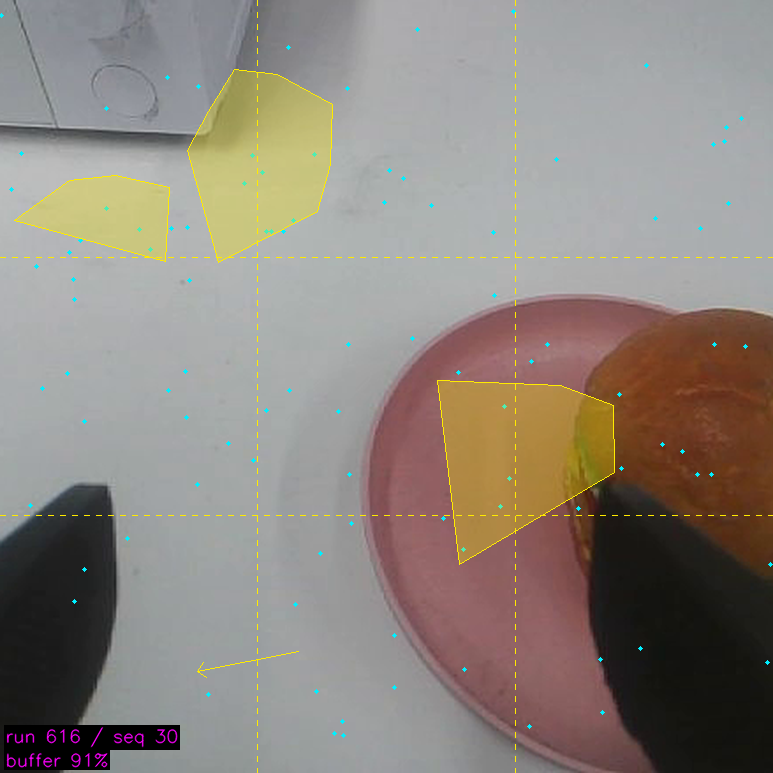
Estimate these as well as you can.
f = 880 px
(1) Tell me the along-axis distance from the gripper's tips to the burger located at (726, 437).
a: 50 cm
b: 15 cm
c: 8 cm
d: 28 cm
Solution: b
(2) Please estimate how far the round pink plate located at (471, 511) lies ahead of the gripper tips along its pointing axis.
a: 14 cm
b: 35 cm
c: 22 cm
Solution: c
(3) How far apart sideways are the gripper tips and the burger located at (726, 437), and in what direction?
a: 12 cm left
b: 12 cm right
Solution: b
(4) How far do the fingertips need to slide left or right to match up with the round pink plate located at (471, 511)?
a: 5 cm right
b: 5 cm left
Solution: a
